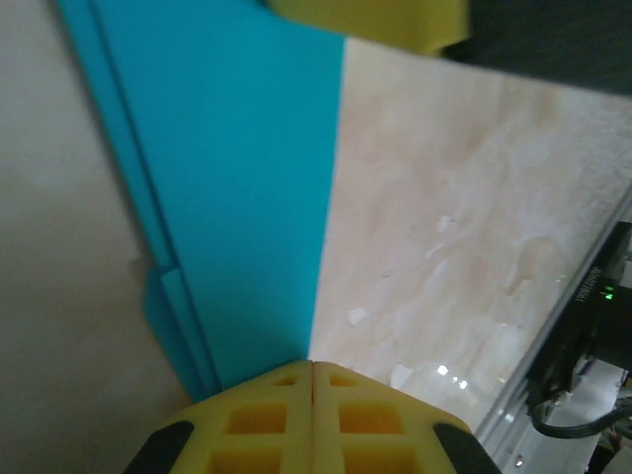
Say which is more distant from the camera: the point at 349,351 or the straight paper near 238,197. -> the point at 349,351
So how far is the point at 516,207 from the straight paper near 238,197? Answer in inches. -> 5.8 inches
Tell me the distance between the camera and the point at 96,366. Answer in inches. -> 2.6 inches
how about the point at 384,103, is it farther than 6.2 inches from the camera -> no
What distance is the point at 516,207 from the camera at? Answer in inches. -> 6.9 inches
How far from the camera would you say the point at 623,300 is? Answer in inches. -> 11.4 inches
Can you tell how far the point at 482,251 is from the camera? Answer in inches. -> 6.3 inches
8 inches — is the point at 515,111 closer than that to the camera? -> yes
